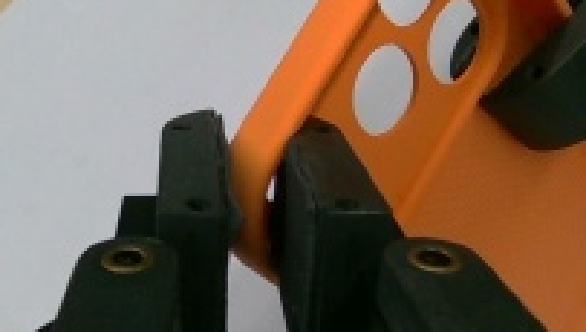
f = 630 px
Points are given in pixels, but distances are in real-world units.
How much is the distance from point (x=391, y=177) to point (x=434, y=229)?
23 mm.
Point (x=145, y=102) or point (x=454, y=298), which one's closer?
Point (x=454, y=298).
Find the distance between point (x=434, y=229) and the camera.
135 mm.
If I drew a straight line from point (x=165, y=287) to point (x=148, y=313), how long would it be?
5 mm.
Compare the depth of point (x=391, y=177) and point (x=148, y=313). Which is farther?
Point (x=391, y=177).
